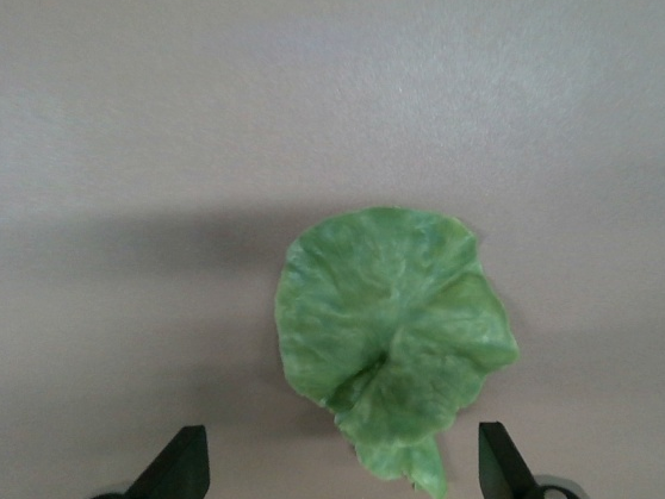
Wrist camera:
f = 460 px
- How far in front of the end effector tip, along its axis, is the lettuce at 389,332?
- 5.2 centimetres
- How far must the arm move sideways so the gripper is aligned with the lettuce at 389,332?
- 1.8 centimetres right
